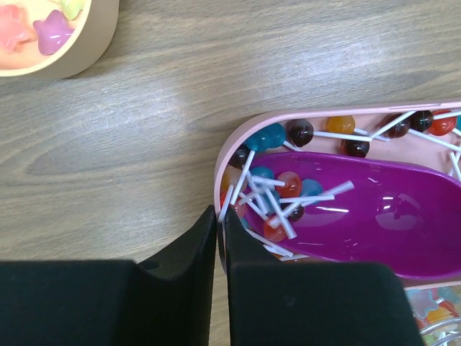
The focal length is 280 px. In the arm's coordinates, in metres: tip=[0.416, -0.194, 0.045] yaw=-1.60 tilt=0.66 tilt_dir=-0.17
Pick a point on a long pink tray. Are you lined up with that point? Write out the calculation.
Long pink tray: pixel (412, 149)
Spot straight below the gripper: (217, 196)
Error right in the image ≈ 0.119 m
Error up in the image ≈ 0.028 m
Image right, in the arm's axes = (cos(yaw), sin(yaw)) = (cos(-1.60), sin(-1.60)) = (-0.029, -1.000)
Image up, in the arm's axes = (-sin(yaw), cos(yaw)) = (1.000, -0.029)
Move = error right * image right + error up * image up = 0.119 * (-0.029, -1.000) + 0.028 * (1.000, -0.029) = (0.025, -0.120) m
New position = tip + move = (0.416, -0.194) + (0.025, -0.120) = (0.441, -0.314) m
Distance to move = sqrt(0.025^2 + (-0.120)^2) = 0.123 m
Lined up (within 0.02 m)? 0.123 >= 0.02, so no
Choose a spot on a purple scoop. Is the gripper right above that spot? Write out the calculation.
Purple scoop: pixel (397, 221)
Spot straight below the gripper: (217, 196)
Error right in the image ≈ 0.099 m
Error up in the image ≈ -0.009 m
Image right, in the arm's axes = (cos(yaw), sin(yaw)) = (cos(-1.60), sin(-1.60)) = (-0.029, -1.000)
Image up, in the arm's axes = (-sin(yaw), cos(yaw)) = (1.000, -0.029)
Move = error right * image right + error up * image up = 0.099 * (-0.029, -1.000) + (-0.009) * (1.000, -0.029) = (-0.012, -0.099) m
New position = tip + move = (0.416, -0.194) + (-0.012, -0.099) = (0.404, -0.293) m
Distance to move = sqrt((-0.012)^2 + (-0.099)^2) = 0.100 m
Lined up (within 0.02 m)? 0.100 >= 0.02, so no
